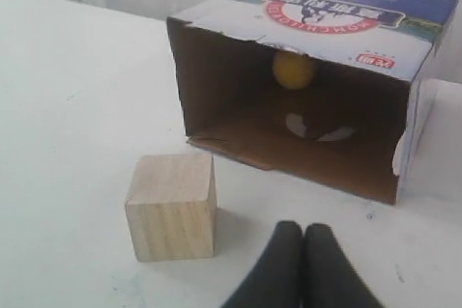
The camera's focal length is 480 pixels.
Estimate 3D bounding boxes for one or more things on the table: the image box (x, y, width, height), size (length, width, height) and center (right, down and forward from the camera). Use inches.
- wooden cube: [125, 153, 92, 109]; [2.5, 2.3, 2.5]; [-1.6, 1.8, 16.0] in

